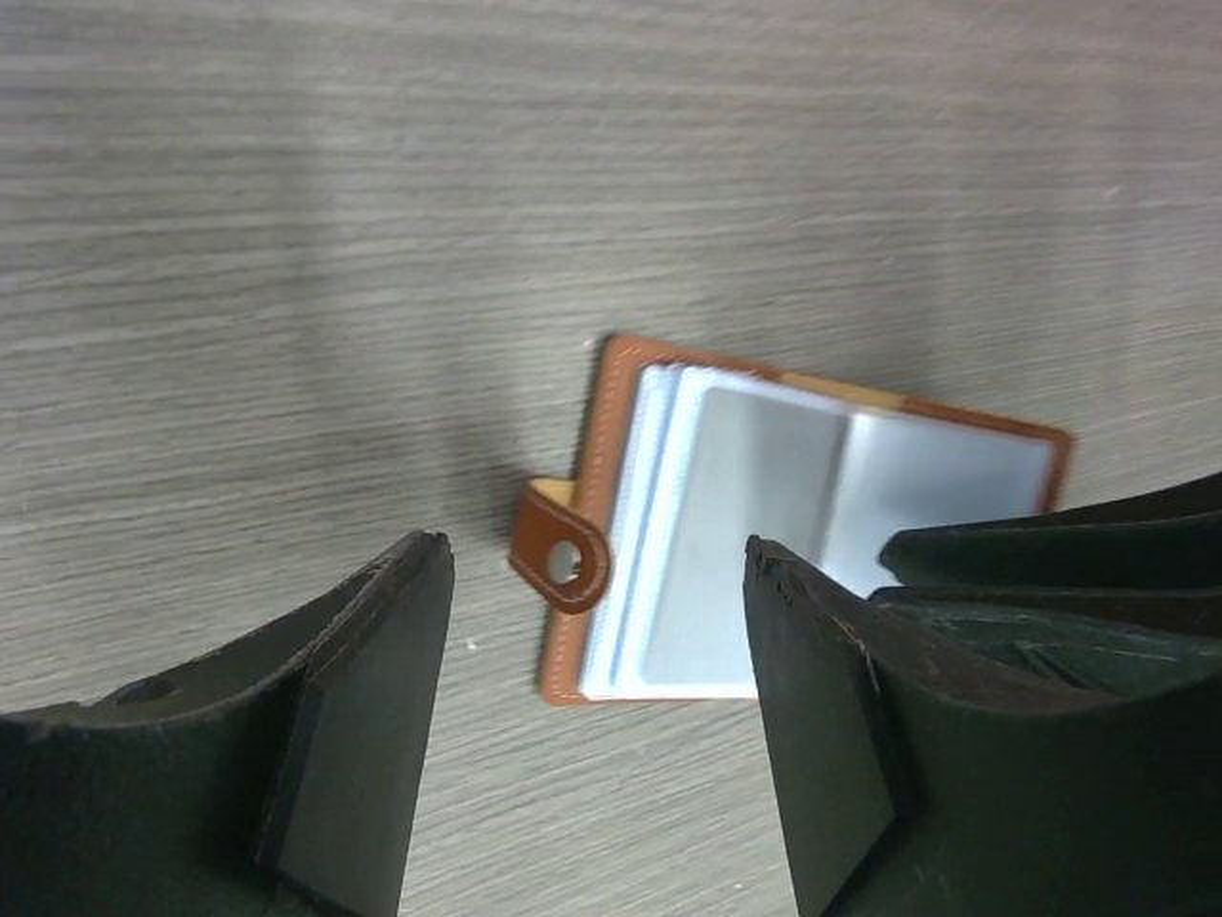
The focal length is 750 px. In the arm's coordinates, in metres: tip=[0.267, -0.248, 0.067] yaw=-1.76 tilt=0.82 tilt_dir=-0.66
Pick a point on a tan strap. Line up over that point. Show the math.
Tan strap: pixel (558, 549)
Spot straight below the gripper: (541, 521)
Offset right in the picture ~ 0.002 m
Offset up in the picture ~ -0.007 m
Picture right, in the arm's axes = (cos(yaw), sin(yaw)) = (cos(-1.76), sin(-1.76)) = (-0.188, -0.982)
Picture up, in the arm's axes = (-sin(yaw), cos(yaw)) = (0.982, -0.188)
Move = offset right * picture right + offset up * picture up = 0.002 * (-0.188, -0.982) + (-0.007) * (0.982, -0.188) = (-0.007, -0.001) m
New position = tip + move = (0.267, -0.248) + (-0.007, -0.001) = (0.260, -0.249) m
Length of the move = sqrt((-0.007)**2 + (-0.001)**2) = 0.007 m
Lined up to begin with (within 0.02 m)? 0.007 < 0.02, so yes
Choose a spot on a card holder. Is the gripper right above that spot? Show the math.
Card holder: pixel (673, 409)
Spot straight below the gripper: (541, 521)
Offset right in the picture ~ 0.042 m
Offset up in the picture ~ 0.023 m
Picture right, in the arm's axes = (cos(yaw), sin(yaw)) = (cos(-1.76), sin(-1.76)) = (-0.188, -0.982)
Picture up, in the arm's axes = (-sin(yaw), cos(yaw)) = (0.982, -0.188)
Move = offset right * picture right + offset up * picture up = 0.042 * (-0.188, -0.982) + 0.023 * (0.982, -0.188) = (0.015, -0.046) m
New position = tip + move = (0.267, -0.248) + (0.015, -0.046) = (0.282, -0.294) m
Length of the move = sqrt(0.015**2 + (-0.046)**2) = 0.048 m
Lined up (within 0.02 m)? 0.048 >= 0.02, so no
